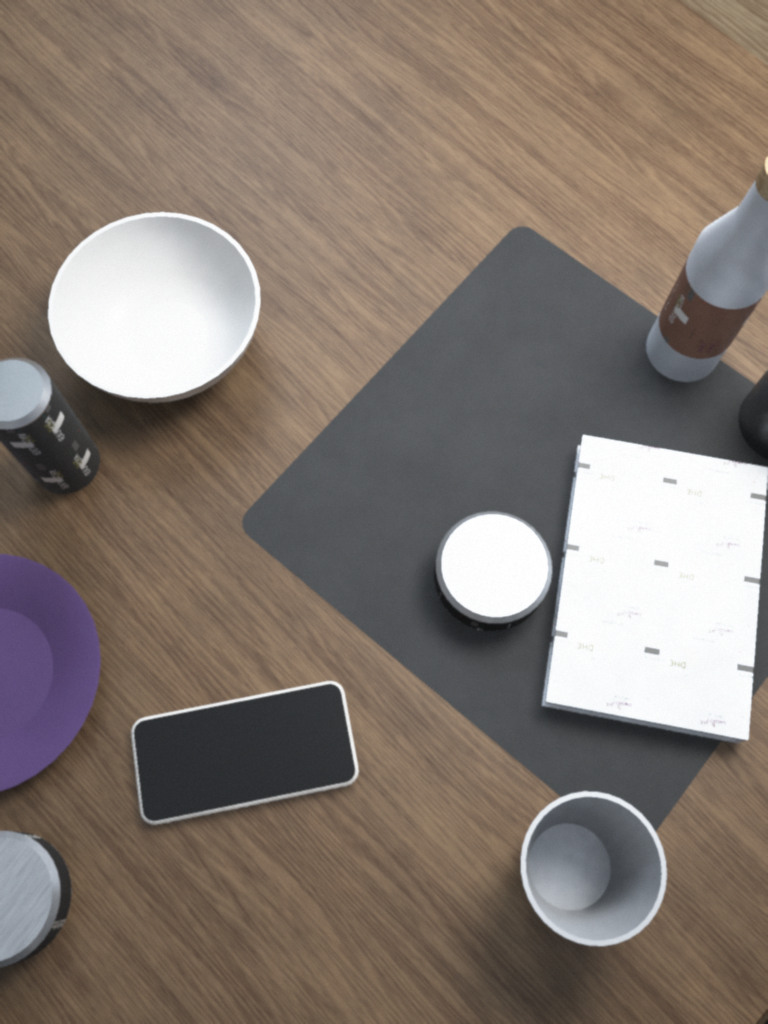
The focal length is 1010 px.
What's the camera depth reading for the book seen at (659, 590)?
[A] 746 millimeters [B] 373 millimeters [C] 186 millimeters
[A] 746 millimeters
Estimate how far from the lens the surface at (752, 307) is.
[A] 725 millimeters [B] 371 millimeters
[A] 725 millimeters
Answer this for the image: the cup seen at (593, 868) closer to the camera than the bowl seen at (155, 307)?
[A] Yes [B] No
[A] Yes
The cup seen at (593, 868) is how far from the surface at (660, 278)?
[A] 122 millimeters [B] 304 millimeters [C] 193 millimeters [D] 479 millimeters
[D] 479 millimeters
Need depth of the can seen at (492, 571) from the camera.
[A] 1333 millimeters [B] 737 millimeters [C] 4362 millimeters [D] 2411 millimeters
[B] 737 millimeters
Need to know if the surface at (195, 214) is further from the camera than the surface at (226, 1022).
[A] No [B] Yes
[B] Yes
